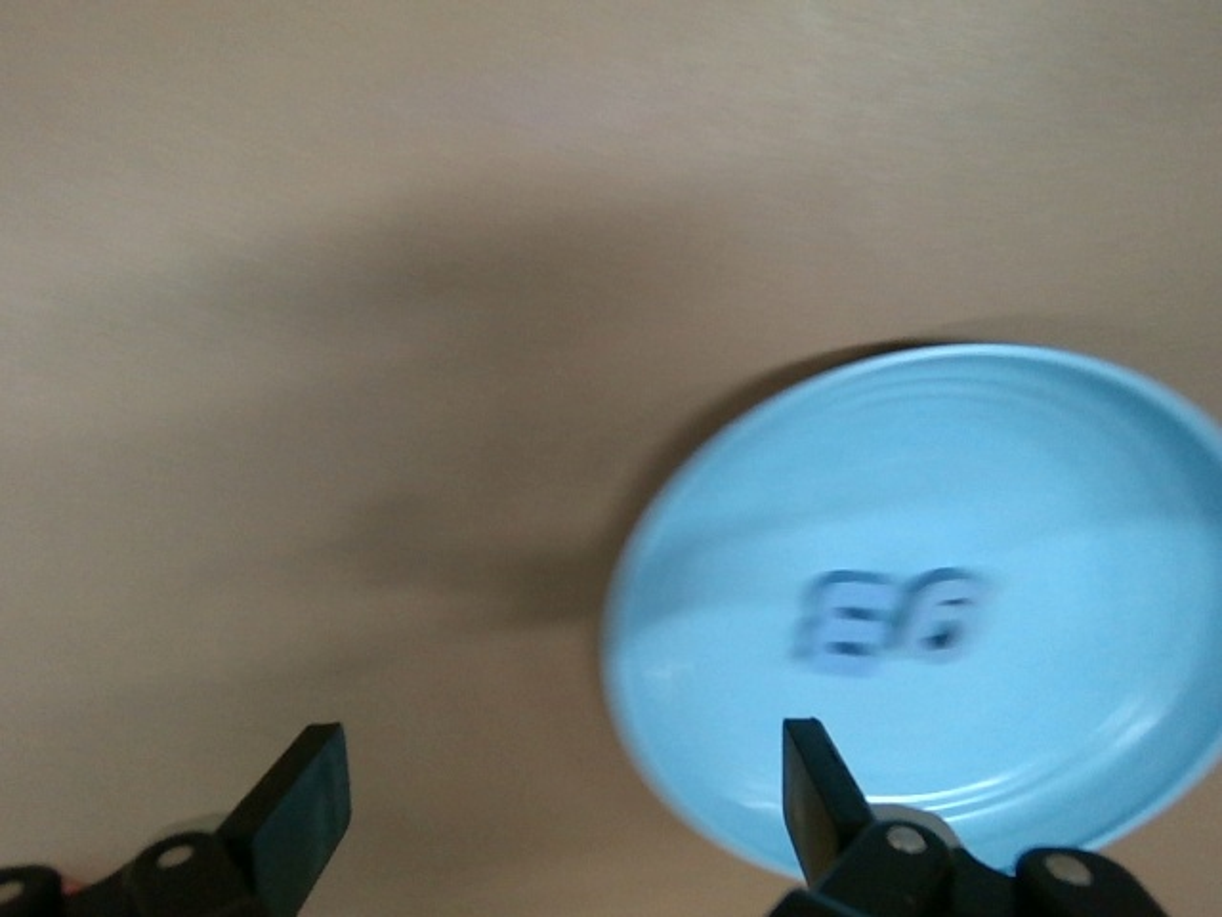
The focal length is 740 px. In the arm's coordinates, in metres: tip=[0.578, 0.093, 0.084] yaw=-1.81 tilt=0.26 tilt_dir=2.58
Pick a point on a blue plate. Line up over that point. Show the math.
Blue plate: pixel (948, 553)
Spot straight below the gripper: (601, 548)
Error right in the image: about 0.111 m
Error up in the image: about 0.001 m
Image right, in the arm's axes = (cos(yaw), sin(yaw)) = (cos(-1.81), sin(-1.81)) = (-0.237, -0.972)
Image up, in the arm's axes = (-sin(yaw), cos(yaw)) = (0.972, -0.237)
Move = error right * image right + error up * image up = 0.111 * (-0.237, -0.972) + 0.001 * (0.972, -0.237) = (-0.025, -0.108) m
Target = tip + move = (0.578, 0.093) + (-0.025, -0.108) = (0.553, -0.015) m
Distance to move = sqrt((-0.025)^2 + (-0.108)^2) = 0.111 m
Lined up to begin with (within 0.02 m)? 0.111 >= 0.02, so no
